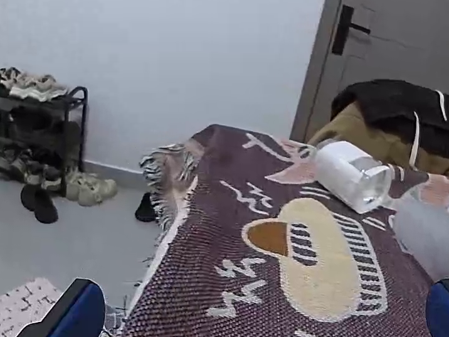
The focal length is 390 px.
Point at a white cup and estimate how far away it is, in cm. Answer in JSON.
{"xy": [350, 169], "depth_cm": 48.0}
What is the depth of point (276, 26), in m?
1.70
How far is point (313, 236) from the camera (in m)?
0.40
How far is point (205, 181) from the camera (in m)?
0.40
